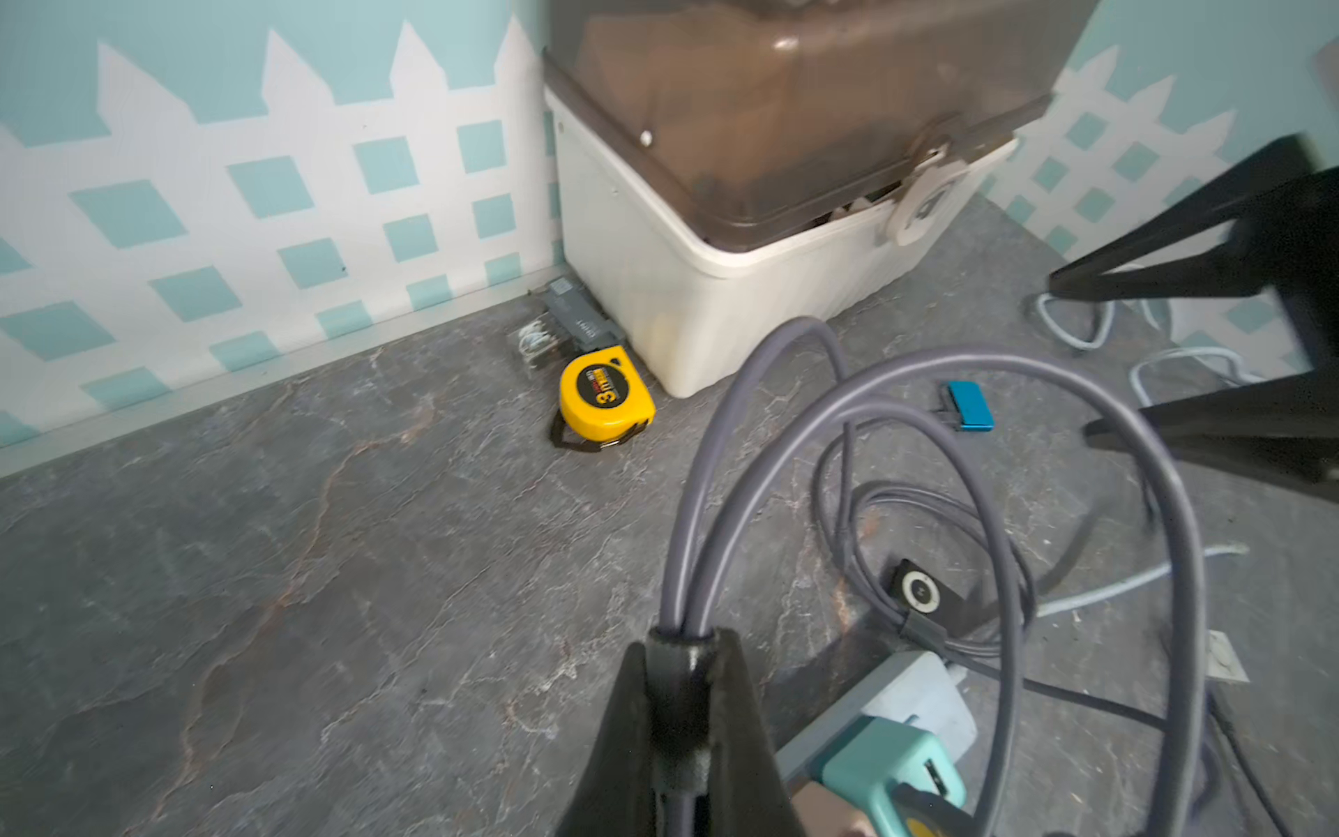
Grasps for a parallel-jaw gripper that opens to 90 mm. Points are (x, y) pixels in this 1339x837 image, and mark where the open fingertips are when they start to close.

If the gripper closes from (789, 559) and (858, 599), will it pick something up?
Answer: No

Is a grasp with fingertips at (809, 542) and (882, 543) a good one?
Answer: No

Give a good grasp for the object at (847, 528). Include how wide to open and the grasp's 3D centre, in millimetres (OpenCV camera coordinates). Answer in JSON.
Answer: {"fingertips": [[805, 523], [875, 522]], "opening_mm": 51, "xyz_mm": [109, 72, 310]}

